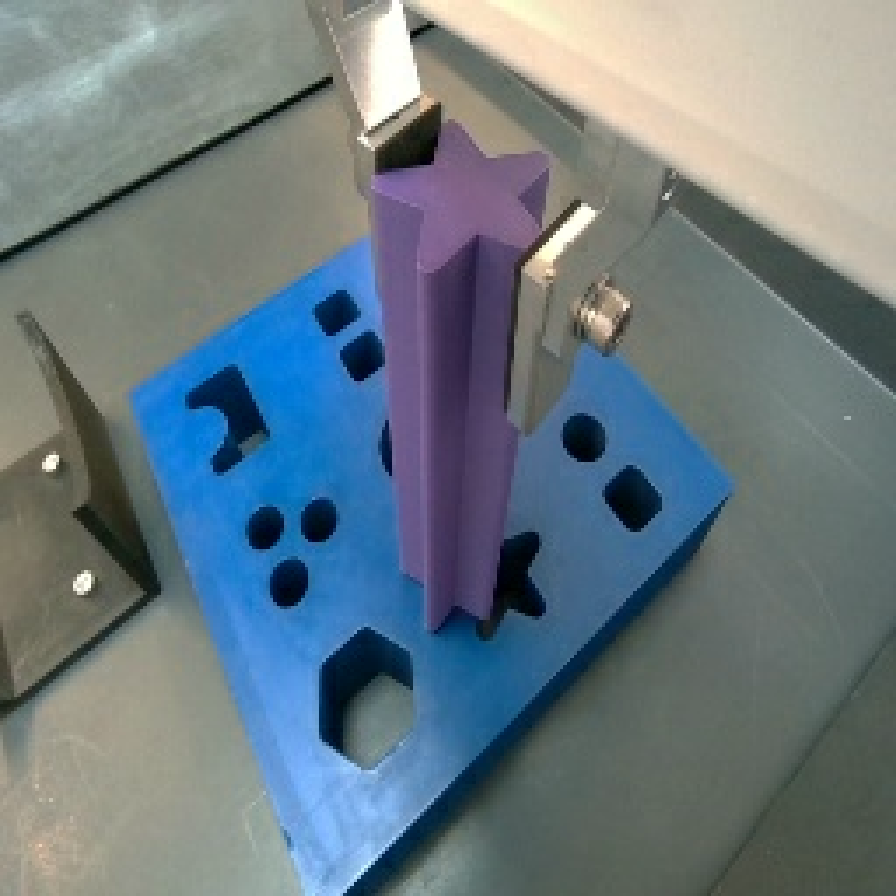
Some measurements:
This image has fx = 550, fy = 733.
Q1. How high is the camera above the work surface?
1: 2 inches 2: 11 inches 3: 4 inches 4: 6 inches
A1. 2

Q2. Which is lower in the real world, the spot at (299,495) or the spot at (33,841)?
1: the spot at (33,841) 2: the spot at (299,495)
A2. 1

